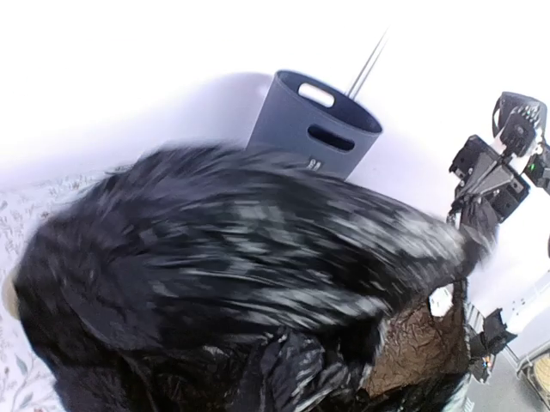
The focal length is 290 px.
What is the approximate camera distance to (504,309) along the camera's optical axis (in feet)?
1.599

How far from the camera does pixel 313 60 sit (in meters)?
0.689

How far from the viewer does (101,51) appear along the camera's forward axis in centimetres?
36.3

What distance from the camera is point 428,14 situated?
0.654m

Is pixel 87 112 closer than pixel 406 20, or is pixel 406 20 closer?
pixel 87 112

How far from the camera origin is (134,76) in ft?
1.433

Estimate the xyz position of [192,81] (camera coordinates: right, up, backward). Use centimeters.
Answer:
(-15.6, 23.6, -52.8)

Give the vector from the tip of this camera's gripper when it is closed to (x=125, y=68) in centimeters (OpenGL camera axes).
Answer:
(-24.7, 27.6, -31.9)

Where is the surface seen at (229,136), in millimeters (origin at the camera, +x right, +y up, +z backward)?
(-107, 165, -722)

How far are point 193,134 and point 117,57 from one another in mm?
269

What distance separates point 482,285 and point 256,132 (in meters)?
0.785

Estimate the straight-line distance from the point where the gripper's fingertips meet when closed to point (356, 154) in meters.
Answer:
0.413

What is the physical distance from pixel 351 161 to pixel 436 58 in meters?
0.525

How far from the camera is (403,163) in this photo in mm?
831

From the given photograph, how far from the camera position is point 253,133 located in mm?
514

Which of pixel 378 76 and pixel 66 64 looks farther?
pixel 378 76

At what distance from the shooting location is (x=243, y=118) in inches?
27.60

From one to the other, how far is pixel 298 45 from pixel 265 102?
10.21 inches

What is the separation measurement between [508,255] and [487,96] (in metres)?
0.446

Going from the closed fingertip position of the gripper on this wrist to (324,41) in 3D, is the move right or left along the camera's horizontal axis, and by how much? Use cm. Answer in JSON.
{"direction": "right", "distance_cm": 13.1}

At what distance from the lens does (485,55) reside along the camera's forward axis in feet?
1.905

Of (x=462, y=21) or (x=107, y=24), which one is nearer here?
(x=107, y=24)

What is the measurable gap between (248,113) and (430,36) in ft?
1.913

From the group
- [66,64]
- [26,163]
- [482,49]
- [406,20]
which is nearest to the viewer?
[66,64]

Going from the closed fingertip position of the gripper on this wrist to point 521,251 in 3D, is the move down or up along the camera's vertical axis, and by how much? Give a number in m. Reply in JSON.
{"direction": "down", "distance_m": 0.085}

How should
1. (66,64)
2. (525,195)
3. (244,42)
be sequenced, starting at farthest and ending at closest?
(244,42), (66,64), (525,195)

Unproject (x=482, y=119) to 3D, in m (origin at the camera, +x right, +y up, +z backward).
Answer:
(0.571, 0.224, -0.634)
